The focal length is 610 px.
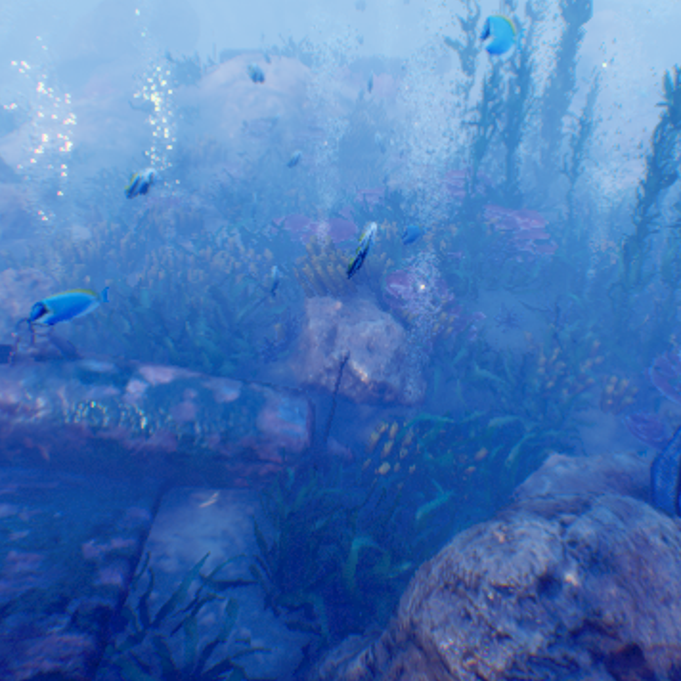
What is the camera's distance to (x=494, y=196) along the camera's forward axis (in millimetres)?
13672

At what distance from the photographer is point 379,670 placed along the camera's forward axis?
560 centimetres

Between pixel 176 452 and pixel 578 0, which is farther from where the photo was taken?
pixel 578 0

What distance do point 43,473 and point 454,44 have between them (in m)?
13.2

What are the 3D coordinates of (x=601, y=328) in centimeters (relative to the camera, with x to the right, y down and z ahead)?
(521, -30, 1193)

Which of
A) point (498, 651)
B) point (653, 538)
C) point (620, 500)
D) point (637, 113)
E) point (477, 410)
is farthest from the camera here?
point (637, 113)

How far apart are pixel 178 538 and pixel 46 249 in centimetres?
902

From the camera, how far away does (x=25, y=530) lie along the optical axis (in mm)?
6754

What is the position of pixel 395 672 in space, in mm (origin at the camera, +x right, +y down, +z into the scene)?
(476, 2681, 5449)

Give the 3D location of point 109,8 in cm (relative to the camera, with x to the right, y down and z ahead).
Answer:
(-1166, -1695, 2978)

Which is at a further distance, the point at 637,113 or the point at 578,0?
the point at 637,113

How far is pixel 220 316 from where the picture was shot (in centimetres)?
1126

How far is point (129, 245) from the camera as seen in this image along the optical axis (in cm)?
1369

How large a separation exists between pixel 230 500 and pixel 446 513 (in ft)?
9.41

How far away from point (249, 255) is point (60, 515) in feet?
25.3

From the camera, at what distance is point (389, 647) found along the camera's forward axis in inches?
220

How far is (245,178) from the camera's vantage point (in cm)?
1908

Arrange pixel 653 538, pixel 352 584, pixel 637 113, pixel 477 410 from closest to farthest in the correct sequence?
pixel 653 538, pixel 352 584, pixel 477 410, pixel 637 113

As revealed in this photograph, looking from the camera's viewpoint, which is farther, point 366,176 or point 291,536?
point 366,176

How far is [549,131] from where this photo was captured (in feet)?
50.6

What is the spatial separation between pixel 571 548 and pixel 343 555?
2.82 meters

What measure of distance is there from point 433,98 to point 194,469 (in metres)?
24.9

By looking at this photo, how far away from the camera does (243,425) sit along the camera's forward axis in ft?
26.5
